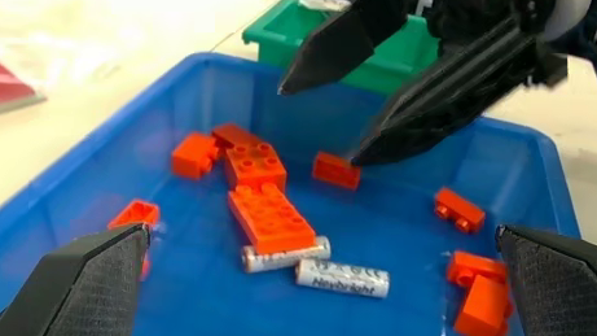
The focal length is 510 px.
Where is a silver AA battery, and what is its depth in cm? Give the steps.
Location: (316, 273)
Opposite edges: (296, 270), (389, 286)
Size in the image = sqrt((389 - 296)^2 + (286 - 270)^2) = 94 px
Actual size ≈ 4.7 cm
Depth = focal length * actual size / size in the image = 510 * 4.7 / 94 = 25.5 cm
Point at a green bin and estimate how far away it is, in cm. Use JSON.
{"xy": [286, 17], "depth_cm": 40.4}
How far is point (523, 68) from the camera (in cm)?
18.8
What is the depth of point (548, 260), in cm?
8.3
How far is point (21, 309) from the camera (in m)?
0.066
